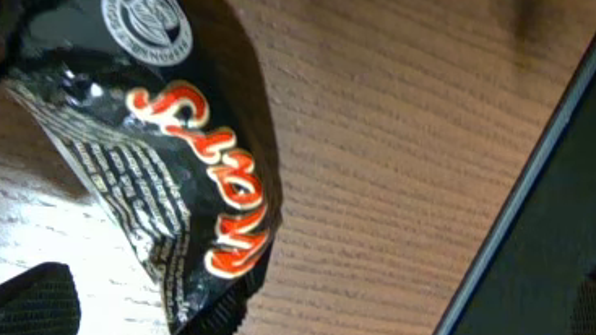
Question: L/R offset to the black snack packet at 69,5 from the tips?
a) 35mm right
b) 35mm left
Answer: b

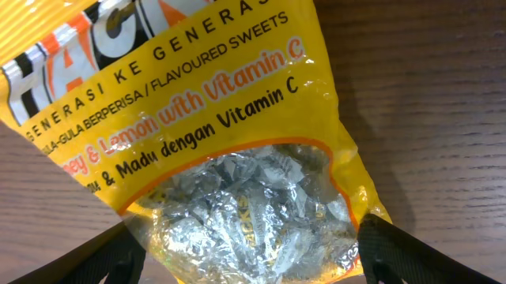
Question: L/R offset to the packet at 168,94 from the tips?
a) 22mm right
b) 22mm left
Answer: b

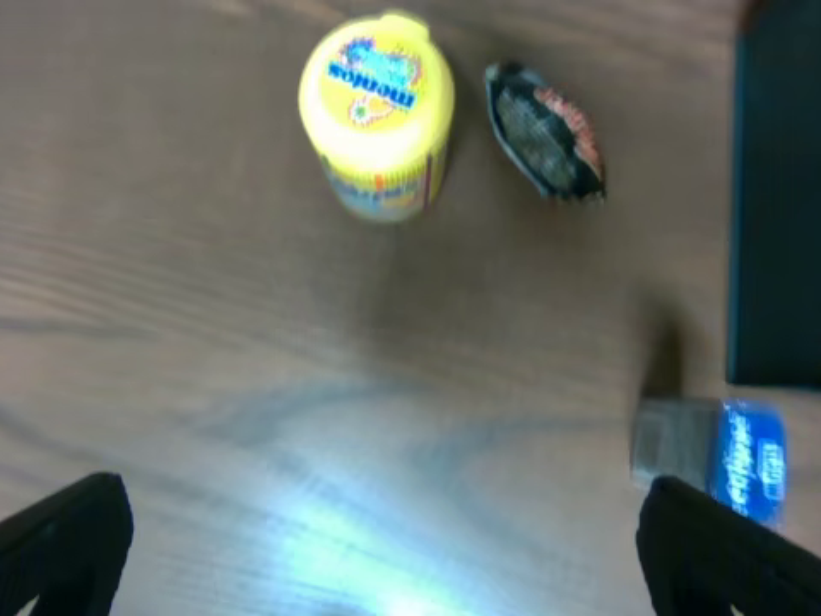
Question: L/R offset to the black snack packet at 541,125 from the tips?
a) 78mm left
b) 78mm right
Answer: b

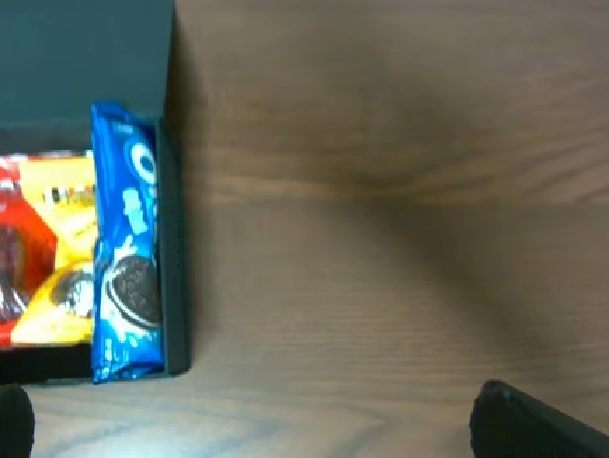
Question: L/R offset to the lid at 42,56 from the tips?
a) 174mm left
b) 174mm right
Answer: a

